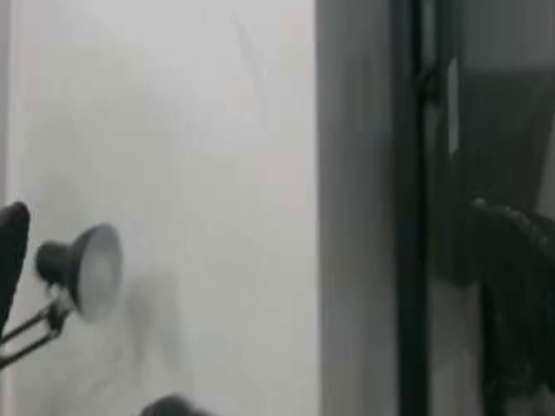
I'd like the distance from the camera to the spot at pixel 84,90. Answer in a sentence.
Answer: Its depth is about 1.111 m.
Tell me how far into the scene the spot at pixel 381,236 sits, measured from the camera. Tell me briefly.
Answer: 0.976 m.
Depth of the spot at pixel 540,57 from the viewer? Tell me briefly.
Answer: Depth: 1.109 m.
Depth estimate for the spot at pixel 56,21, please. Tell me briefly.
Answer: About 1.168 m from the camera.
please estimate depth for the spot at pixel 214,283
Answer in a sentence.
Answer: I'd say 0.919 m.
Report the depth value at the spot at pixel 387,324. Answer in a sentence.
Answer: Its depth is about 0.993 m.
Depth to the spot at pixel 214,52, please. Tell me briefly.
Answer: Roughly 0.921 m.
